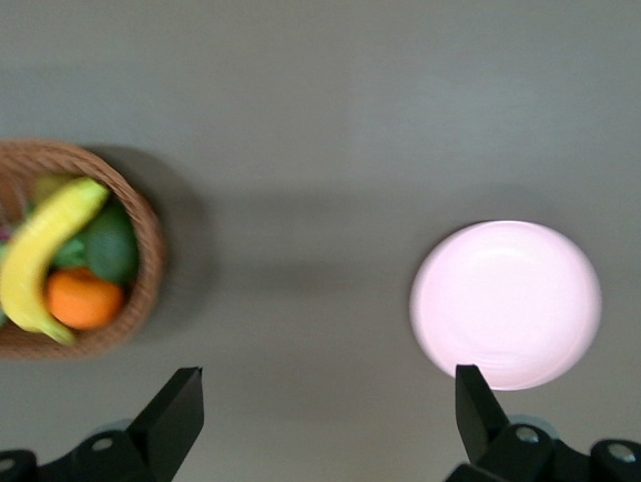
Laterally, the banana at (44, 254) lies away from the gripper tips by thirty-one centimetres to the left.
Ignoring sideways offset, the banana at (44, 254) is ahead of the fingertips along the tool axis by twenty-eight centimetres.
